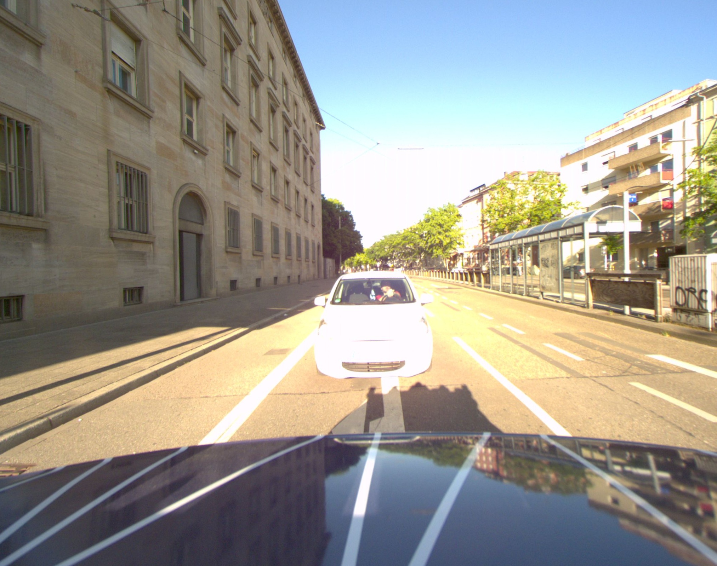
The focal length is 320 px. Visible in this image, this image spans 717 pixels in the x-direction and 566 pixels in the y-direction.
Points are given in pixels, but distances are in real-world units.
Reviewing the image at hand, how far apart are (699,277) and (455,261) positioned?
2735 inches

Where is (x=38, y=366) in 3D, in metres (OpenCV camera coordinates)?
(-5.30, 1.37, 5.79)

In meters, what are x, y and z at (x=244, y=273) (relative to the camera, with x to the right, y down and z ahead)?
(-6.16, -0.53, 18.02)

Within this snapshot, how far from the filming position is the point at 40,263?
754 cm

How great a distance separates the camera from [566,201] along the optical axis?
1589 inches

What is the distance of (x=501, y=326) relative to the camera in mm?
8272

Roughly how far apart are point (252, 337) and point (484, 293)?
502 inches

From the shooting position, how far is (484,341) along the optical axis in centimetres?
683

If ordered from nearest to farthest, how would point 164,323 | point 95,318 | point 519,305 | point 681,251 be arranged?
point 95,318 < point 164,323 < point 519,305 < point 681,251

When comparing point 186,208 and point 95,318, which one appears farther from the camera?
point 186,208

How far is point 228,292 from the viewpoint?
16.1 metres

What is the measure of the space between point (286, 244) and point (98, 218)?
1707cm

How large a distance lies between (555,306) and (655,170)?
1303 inches

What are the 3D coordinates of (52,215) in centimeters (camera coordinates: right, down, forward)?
(-696, -155, 780)

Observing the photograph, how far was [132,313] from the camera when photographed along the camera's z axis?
1012 cm

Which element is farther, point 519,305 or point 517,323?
point 519,305

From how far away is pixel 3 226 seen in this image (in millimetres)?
6757

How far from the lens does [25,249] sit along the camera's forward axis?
23.8 feet

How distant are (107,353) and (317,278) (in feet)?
104

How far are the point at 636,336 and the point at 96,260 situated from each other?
43.2ft

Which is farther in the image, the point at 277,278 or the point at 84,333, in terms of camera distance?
the point at 277,278

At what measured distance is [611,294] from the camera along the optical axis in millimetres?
8115

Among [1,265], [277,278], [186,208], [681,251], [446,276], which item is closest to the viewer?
[1,265]
